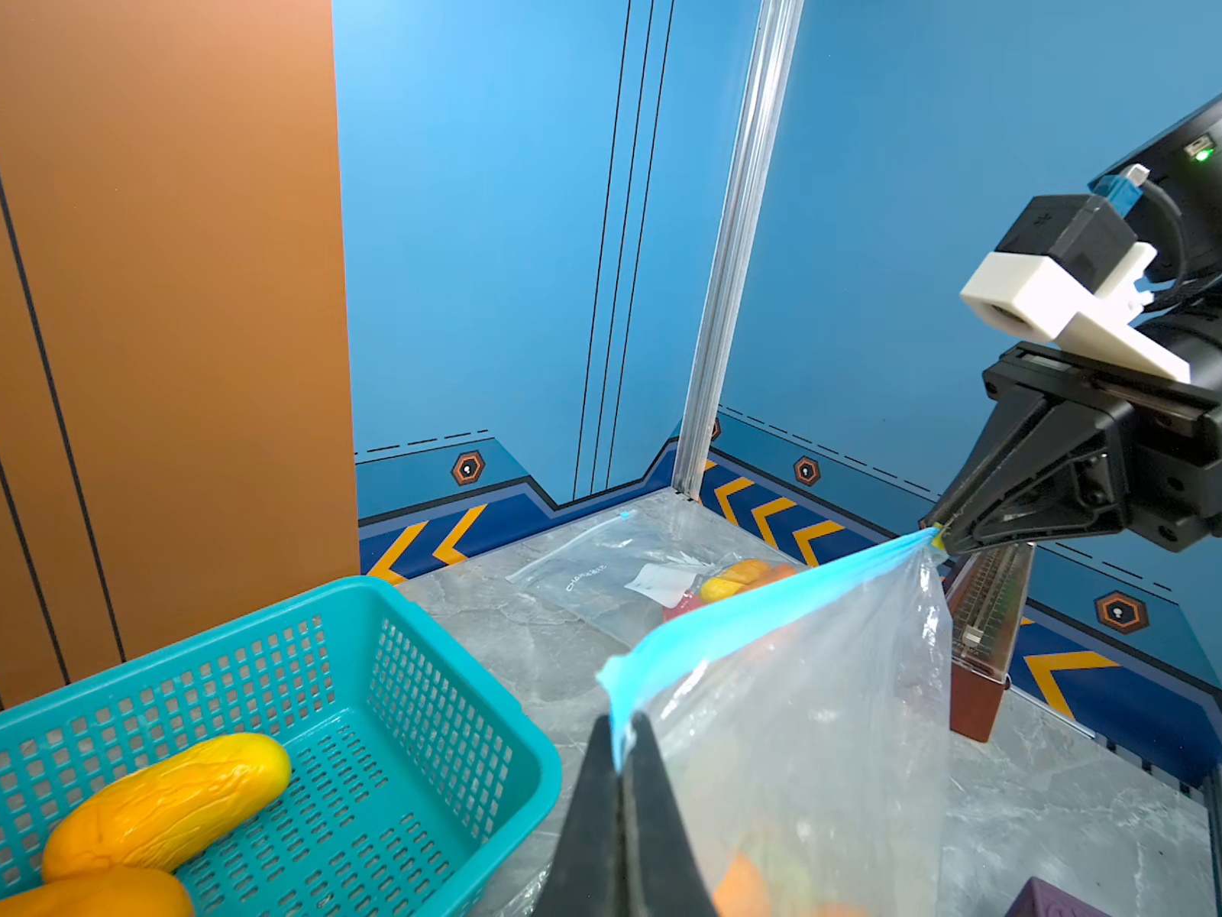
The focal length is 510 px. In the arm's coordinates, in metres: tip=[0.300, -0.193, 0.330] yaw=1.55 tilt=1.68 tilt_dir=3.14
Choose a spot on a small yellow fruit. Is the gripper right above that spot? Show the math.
Small yellow fruit: at (160, 816)
Going straight down, the gripper lands at: (625, 740)
Gap right in the picture ≈ -0.246 m
Gap up in the picture ≈ 0.151 m (measured parallel to the ground, though from here the point appears below the landing spot)
Picture right, in the arm's axes = (cos(yaw), sin(yaw)) = (cos(1.55), sin(1.55)) = (0.021, 1.000)
Picture up, in the arm's axes = (-sin(yaw), cos(yaw)) = (-1.000, 0.021)
Move = gap right · picture right + gap up · picture up = -0.246 · (0.021, 1.000) + 0.151 · (-1.000, 0.021) = (-0.156, -0.243) m
Target = tip + move = (0.300, -0.193) + (-0.156, -0.243) = (0.144, -0.436) m
Distance to move = √((-0.156)² + (-0.243)²) = 0.289 m
Lined up (within 0.02 m)? 0.289 ≥ 0.02, so no
